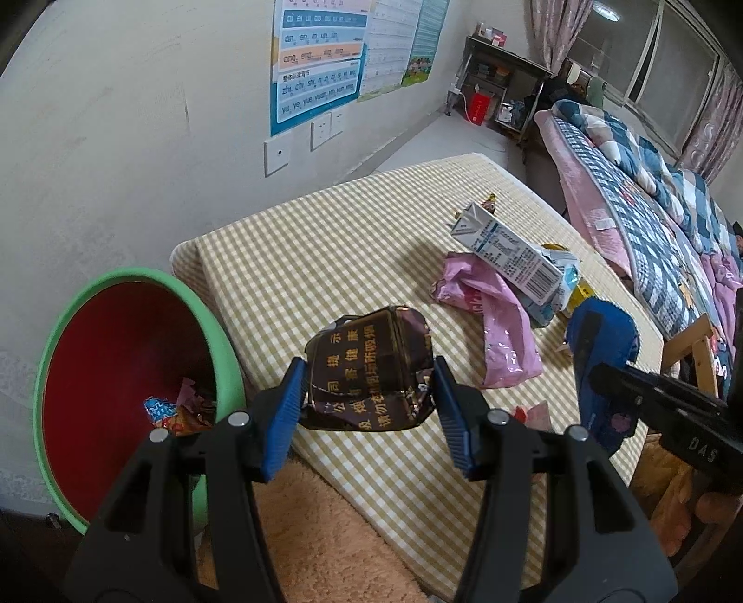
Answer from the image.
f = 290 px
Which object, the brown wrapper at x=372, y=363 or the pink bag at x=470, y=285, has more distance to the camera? the pink bag
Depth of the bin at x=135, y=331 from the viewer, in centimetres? 23.7 cm
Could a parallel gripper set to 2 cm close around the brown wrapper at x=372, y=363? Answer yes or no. no
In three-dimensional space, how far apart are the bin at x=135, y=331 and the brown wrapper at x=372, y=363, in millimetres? 295 mm
